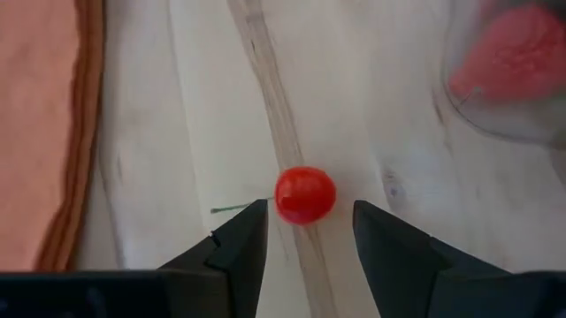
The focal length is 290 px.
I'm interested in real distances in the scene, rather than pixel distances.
Judging from the image, how far is the spot at [0, 138] from the spot at [26, 261]?
~8.3 cm

Give me the range from the camera to the spot at [26, 261].
~14.0 cm

Estimate the camera's range to the spot at [179, 225].
~14.8 cm

The spot at [375, 180] — depth?
~12.9 cm

Depth estimate for the spot at [199, 56], please.
~16.3 cm

Report the depth value at the spot at [370, 273].
~9.0 cm

